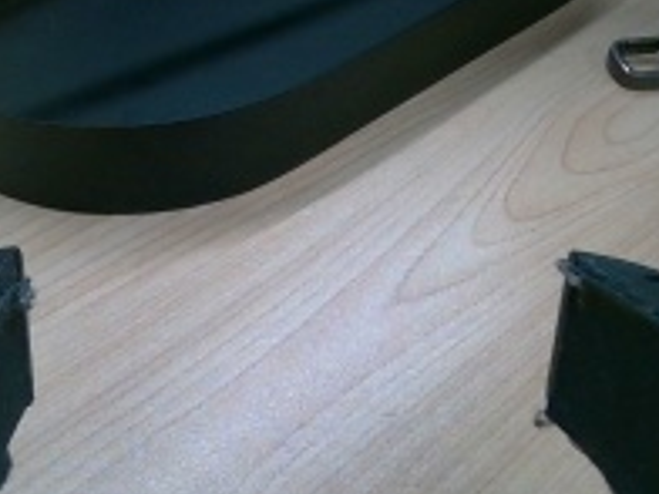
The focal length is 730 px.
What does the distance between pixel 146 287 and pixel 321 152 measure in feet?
0.237

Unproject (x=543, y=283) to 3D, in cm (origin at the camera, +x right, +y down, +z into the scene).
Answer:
(5.3, 0.9, 19.5)

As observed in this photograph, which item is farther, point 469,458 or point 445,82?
point 445,82

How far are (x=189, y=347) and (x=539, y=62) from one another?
6.68 inches

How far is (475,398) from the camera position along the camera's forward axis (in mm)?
170

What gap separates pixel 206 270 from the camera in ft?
0.624

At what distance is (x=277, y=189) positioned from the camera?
21.4cm

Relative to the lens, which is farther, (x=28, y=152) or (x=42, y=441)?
(x=28, y=152)

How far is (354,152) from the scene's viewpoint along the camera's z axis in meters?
0.229

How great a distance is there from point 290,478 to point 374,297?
0.178 ft

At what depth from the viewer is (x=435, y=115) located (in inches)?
9.61

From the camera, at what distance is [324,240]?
0.658 ft

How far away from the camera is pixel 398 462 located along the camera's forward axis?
0.157 meters

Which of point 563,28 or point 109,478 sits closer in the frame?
point 109,478

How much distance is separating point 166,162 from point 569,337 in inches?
4.95

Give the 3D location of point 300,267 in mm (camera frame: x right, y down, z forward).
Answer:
(-8, 5, 193)

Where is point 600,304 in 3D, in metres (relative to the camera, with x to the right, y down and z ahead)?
(0.031, 0.007, 0.090)

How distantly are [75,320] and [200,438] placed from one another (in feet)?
0.151

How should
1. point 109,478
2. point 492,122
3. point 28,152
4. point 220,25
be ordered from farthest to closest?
point 220,25, point 492,122, point 28,152, point 109,478

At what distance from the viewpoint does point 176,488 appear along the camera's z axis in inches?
5.80

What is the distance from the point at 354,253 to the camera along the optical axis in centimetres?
19.8

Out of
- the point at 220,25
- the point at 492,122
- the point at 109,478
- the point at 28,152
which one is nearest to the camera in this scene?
the point at 109,478

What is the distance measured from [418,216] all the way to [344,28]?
0.101 m
